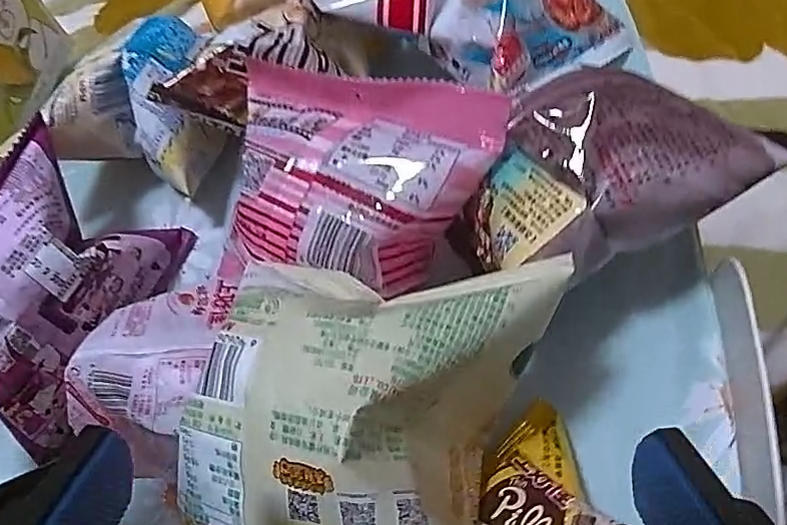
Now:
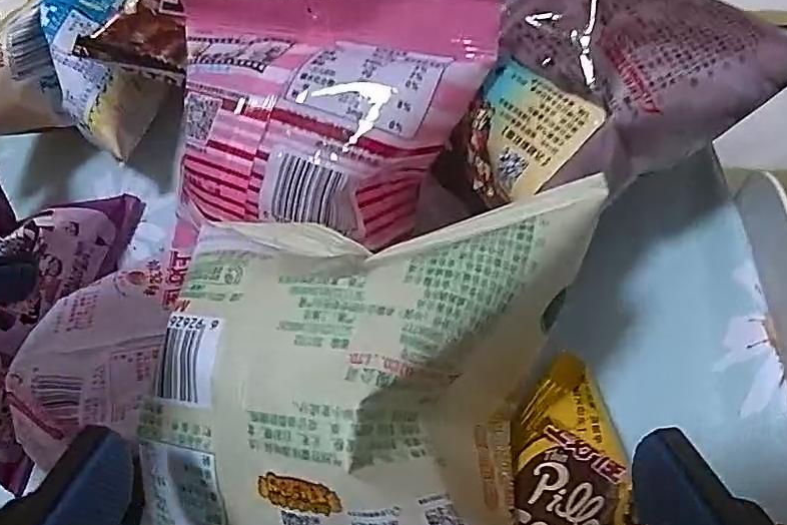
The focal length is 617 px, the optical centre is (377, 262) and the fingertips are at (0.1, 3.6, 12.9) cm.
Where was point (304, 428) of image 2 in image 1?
[313, 427]
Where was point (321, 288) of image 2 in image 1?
[338, 323]
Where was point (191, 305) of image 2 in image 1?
[236, 326]
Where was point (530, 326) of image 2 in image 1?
[500, 371]
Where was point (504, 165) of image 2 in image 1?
[499, 239]
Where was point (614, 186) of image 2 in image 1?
[585, 265]
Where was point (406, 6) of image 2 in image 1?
[433, 98]
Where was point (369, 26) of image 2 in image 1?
[402, 110]
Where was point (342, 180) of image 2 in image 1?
[367, 238]
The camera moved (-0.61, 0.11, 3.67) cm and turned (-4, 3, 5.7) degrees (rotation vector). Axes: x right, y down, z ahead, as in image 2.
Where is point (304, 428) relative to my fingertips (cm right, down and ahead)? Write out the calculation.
In image 1: (313, 427)
Lens distortion: small
Without the rotation = (313, 427) rotated by (4, -3, -5.7) degrees = (296, 390)
Shift in y = 390 - 428 = -38 px
Pixels from centre = 390 - 262 = 128 px
Depth = (focal length * move down - pixels from centre * move ahead) / shift = (617 * 0.11 - 128 * 3.67) / (-38) = (67.87 - 469.76) / (-38) = -401.89 / (-38) = 10.6 cm
Right of the camera ≈ -1.3 cm
Down from the camera ≈ 3.0 cm
Offset = (right, down, depth) - fingertips = (-1.3, 3.0, 10.6) - (0.1, 3.6, 12.9) = (-1.4, -0.6, -2.3) cm
If I closed now, would that point be between the fingertips? maybe
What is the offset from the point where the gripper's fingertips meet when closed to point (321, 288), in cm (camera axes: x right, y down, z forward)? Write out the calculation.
In image 1: (338, 323)
Lens distortion: too large to triangulate
Depth by eye ≈ 11.9 cm
Right of the camera = (x - centre x) * depth / focal length = (321 - 377) * 11.9 / 617 = -1.1 cm
Down from the camera = (y - centre y) * depth / focal length = (288 - 262) * 11.9 / 617 = 0.5 cm
Offset = (right, down, depth) - fingertips = (-1.1, 0.5, 11.9) - (0.1, 3.6, 12.9) = (-1.2, -3.1, -1.0) cm
If I closed now, would that point be between the fingertips? no
